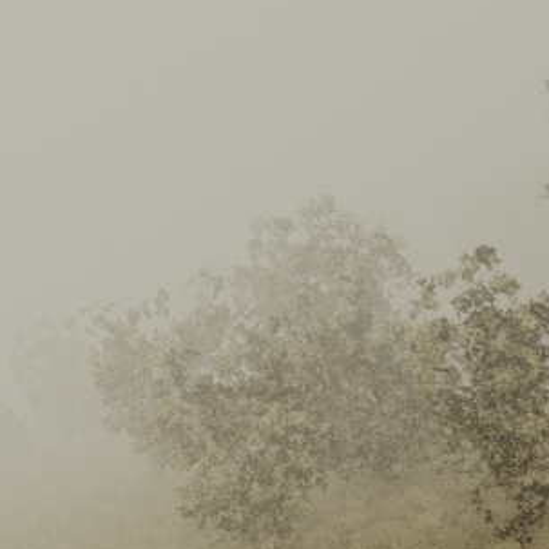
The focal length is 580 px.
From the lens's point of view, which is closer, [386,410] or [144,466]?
[386,410]

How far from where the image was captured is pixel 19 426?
31186 mm

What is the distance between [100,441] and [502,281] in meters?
28.9

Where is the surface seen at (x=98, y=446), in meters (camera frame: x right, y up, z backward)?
(-8.90, -9.08, -31.09)

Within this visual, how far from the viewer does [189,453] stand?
381 inches

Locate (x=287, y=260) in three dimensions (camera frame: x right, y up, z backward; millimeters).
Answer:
(438, 332, -16279)

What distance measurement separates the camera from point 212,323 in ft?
54.8

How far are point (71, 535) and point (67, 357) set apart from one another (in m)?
20.2

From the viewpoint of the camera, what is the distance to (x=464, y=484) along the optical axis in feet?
36.0

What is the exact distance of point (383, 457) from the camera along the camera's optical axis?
12.1 meters

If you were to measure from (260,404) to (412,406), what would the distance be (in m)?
3.76

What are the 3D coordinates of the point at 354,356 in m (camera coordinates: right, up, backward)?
(1.63, -1.67, -11.36)

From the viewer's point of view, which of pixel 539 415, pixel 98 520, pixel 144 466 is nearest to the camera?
pixel 539 415

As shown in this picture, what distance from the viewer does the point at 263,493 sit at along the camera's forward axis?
9517 mm

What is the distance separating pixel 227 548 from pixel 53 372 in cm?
2325

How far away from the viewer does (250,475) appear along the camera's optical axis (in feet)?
33.0

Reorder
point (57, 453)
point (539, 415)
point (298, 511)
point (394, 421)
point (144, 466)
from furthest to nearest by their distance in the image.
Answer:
point (57, 453) → point (144, 466) → point (394, 421) → point (298, 511) → point (539, 415)

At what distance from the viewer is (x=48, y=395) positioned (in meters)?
32.7

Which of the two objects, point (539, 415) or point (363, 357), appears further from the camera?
point (363, 357)

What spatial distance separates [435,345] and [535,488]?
2.50 m

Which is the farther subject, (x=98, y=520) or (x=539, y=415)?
(x=98, y=520)
